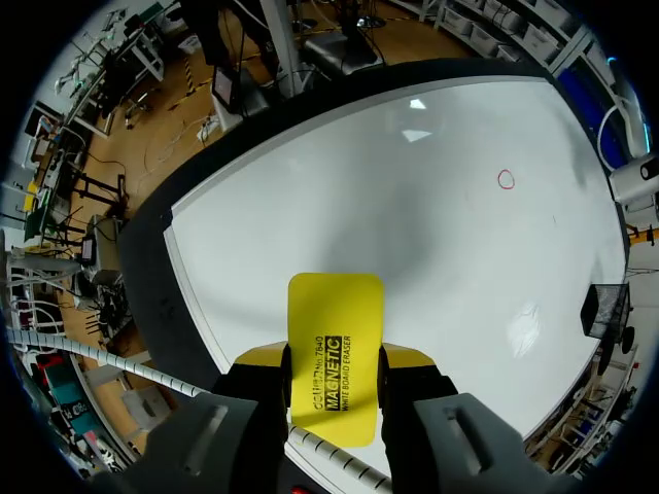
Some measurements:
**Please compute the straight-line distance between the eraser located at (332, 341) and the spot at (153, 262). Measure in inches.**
10 inches

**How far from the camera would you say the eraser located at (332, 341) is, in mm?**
95 millimeters

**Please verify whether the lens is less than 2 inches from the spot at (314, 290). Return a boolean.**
false

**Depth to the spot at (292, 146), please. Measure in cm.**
20 centimeters

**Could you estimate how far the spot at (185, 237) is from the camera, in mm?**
199 millimeters

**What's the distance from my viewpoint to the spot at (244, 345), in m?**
0.19 meters

